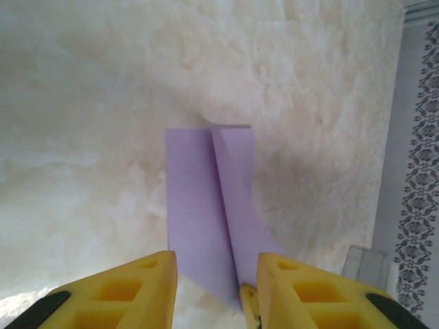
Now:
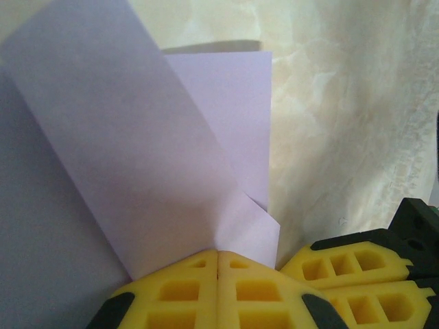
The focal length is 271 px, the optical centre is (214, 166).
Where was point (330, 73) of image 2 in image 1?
[276, 148]
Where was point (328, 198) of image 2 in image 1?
[276, 210]
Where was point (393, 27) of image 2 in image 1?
[312, 131]
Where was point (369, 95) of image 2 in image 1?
[299, 162]
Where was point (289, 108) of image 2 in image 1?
[256, 158]
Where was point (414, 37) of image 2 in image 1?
[328, 137]
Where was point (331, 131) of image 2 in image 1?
[277, 174]
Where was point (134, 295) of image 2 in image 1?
on the gripper
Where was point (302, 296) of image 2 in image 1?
on the gripper
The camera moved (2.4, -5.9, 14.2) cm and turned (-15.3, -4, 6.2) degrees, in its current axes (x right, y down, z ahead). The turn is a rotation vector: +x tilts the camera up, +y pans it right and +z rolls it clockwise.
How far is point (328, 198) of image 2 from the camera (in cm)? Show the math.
Match in image 1: (276, 210)
Lens distortion: small
Corrected for the turn = (276, 210) rotated by (15.3, 4, -6.2) degrees = (297, 129)
Parallax in y = 129 − 198 = -69 px
Pixels from centre = 129 − 166 = -37 px
Depth = (focal length × move down − pixels from centre × move ahead) / parallax = (271 × (-5.9) − (-37) × 14.2) / (-69) = (-1598.9 − (-525.4)) / (-69) = -1073.5 / (-69) = 15.6 cm
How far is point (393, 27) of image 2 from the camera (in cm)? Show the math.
Match in image 1: (312, 131)
Lens distortion: small
Corrected for the turn = (312, 131) rotated by (15.3, 4, -6.2) degrees = (334, 38)
Parallax in x = 334 − 393 = -59 px
Pixels from centre = 334 − 214 = 120 px
Depth = (focal length × move right − pixels from centre × move ahead) / parallax = (271 × 2.4 − 120 × 14.2) / (-59) = (650.4 − 1704) / (-59) = -1053.6 / (-59) = 17.9 cm
